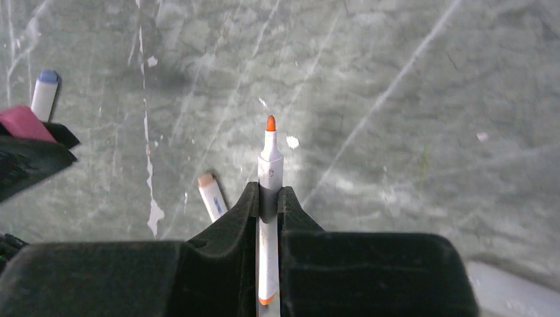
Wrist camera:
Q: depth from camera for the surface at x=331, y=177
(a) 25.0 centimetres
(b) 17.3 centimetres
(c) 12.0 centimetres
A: (b)
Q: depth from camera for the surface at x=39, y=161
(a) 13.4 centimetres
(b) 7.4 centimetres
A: (a)
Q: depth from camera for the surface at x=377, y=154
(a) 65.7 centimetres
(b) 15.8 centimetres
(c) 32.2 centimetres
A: (b)
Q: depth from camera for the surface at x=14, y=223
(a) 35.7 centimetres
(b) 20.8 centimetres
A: (a)
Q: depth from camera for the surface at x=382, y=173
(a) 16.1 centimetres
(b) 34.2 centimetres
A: (a)
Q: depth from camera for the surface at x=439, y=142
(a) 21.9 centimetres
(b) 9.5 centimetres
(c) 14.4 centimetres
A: (c)
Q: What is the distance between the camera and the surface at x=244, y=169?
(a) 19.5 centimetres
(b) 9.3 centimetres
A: (a)
